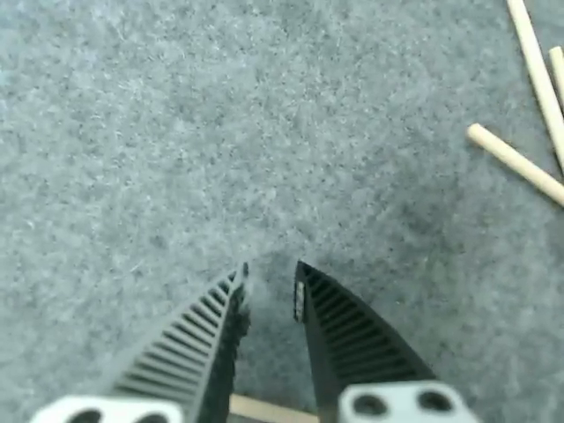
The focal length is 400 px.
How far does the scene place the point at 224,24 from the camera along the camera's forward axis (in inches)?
5.89

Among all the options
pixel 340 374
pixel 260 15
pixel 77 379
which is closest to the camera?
pixel 340 374

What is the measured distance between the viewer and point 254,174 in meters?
0.14

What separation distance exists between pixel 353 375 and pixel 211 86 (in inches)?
4.31

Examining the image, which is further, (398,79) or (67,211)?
(398,79)

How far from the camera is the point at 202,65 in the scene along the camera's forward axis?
0.482 feet

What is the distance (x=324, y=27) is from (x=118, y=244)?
11.2cm

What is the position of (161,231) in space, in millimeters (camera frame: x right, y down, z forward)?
(-41, 7, 138)

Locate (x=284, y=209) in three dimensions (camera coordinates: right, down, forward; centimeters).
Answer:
(0.1, -0.1, 14.5)

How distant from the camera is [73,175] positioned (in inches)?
5.37

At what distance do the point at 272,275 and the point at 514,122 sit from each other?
11.6cm

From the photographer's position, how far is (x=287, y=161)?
0.15m

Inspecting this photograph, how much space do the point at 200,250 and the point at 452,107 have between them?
113 millimetres

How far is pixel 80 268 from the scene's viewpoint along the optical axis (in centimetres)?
13.3

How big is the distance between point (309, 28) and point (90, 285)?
12.3 cm

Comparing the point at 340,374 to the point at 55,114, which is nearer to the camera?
the point at 340,374

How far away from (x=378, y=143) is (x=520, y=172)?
0.196ft

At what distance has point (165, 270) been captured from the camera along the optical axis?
0.14 metres

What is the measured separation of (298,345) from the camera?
0.14 metres

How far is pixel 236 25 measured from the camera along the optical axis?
15.0 cm

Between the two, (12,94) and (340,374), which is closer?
(340,374)

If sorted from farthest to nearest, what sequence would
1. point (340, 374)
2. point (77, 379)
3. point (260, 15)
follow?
point (260, 15)
point (77, 379)
point (340, 374)

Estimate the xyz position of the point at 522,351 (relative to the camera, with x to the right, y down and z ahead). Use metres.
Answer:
(0.093, 0.053, 0.154)
